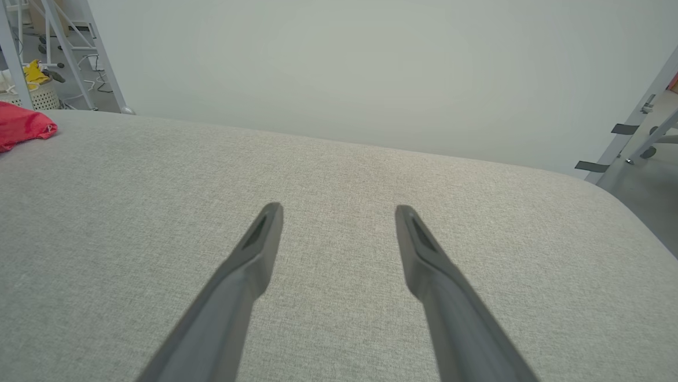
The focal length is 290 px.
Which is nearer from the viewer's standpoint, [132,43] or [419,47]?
[419,47]

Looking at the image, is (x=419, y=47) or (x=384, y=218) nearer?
(x=384, y=218)

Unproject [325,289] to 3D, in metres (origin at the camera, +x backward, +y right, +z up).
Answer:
(-0.238, -0.012, -0.082)

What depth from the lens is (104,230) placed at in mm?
263

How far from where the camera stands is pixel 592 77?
0.516 meters

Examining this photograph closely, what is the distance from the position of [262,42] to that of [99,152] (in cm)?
37.6

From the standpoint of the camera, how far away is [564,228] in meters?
0.333

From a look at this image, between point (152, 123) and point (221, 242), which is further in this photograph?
point (152, 123)

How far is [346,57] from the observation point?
57.0 centimetres

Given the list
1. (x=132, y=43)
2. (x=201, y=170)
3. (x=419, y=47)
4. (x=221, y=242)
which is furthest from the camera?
(x=132, y=43)

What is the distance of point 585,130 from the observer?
1.897 feet

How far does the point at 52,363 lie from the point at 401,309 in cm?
25.4

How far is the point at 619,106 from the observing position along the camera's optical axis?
0.537 metres

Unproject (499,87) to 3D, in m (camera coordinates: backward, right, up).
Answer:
(-0.555, 0.313, 0.202)

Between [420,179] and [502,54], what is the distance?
13.18 inches

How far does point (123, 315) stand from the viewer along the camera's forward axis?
8.18 inches

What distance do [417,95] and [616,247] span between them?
40.7cm

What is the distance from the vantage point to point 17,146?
14.44 inches

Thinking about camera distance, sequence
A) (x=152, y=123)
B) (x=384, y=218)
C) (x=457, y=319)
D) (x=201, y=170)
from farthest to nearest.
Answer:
(x=152, y=123) → (x=201, y=170) → (x=384, y=218) → (x=457, y=319)

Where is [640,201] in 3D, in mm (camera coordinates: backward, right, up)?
(-1187, 1270, -44)

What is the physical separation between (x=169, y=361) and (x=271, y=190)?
0.282 m

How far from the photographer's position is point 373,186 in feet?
1.171

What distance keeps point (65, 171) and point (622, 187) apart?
1834 mm
